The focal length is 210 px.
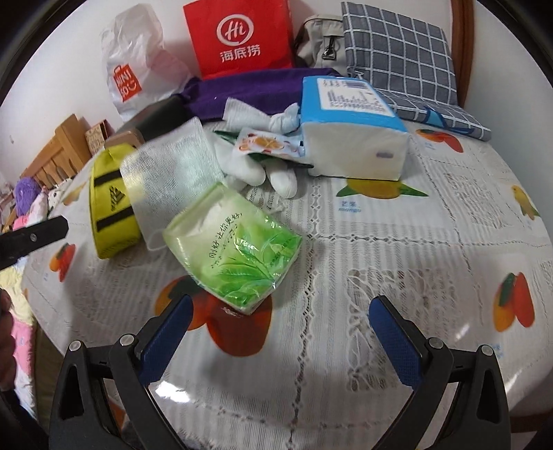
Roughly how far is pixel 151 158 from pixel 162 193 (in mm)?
41

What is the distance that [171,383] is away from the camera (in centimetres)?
9.4

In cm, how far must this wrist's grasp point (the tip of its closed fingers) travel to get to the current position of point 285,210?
6.5

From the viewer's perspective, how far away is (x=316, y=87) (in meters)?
0.188

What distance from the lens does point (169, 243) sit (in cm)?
12.0

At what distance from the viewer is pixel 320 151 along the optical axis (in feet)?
0.528

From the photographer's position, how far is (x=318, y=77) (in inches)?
8.45

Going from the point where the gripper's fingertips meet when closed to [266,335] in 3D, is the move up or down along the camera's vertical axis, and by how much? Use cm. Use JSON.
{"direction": "down", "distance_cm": 2.0}

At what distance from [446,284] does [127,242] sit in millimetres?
249

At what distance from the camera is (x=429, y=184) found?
168 millimetres

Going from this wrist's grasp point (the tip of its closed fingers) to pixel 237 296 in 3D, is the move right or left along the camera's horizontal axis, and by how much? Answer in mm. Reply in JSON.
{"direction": "left", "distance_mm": 24}

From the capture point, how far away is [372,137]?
14.2 cm

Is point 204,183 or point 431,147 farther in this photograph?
point 431,147

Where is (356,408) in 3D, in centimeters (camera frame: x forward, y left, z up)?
(7.9, -4.0, -9.1)

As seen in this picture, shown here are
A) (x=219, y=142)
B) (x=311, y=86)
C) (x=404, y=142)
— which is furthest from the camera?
(x=311, y=86)

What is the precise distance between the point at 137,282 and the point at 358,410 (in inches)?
6.90

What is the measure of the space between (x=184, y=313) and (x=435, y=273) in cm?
15.7

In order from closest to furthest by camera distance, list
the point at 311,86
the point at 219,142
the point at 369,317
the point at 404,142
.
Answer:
the point at 369,317, the point at 404,142, the point at 219,142, the point at 311,86

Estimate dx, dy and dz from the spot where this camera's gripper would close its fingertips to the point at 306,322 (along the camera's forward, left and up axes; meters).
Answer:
(-0.016, -0.014, -0.013)

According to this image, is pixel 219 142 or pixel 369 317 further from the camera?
pixel 219 142

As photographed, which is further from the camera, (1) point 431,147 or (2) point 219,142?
(1) point 431,147

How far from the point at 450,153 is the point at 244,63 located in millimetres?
455

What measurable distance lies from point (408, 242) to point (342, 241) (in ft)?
0.164

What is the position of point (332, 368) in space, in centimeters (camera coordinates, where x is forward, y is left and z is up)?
(9.5, -2.8, -7.1)

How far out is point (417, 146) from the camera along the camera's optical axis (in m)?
0.206

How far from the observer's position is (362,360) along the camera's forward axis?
0.095 m

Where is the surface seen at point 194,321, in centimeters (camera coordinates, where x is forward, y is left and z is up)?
(11.9, 5.5, -5.4)
